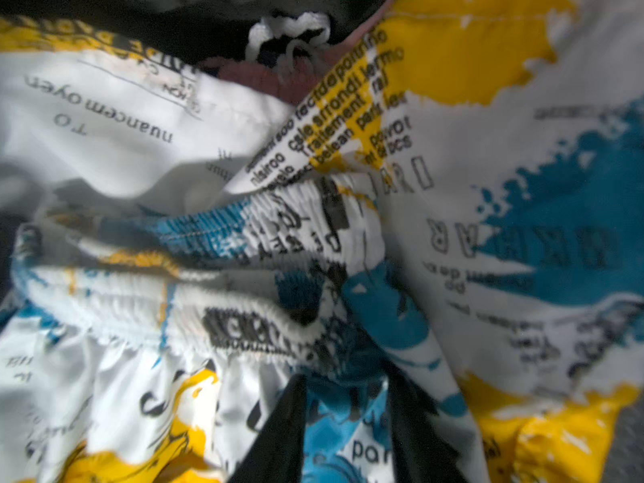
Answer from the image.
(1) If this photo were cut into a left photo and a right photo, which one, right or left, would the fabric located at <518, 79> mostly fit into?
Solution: right
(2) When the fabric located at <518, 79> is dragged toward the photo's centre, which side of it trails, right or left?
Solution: right
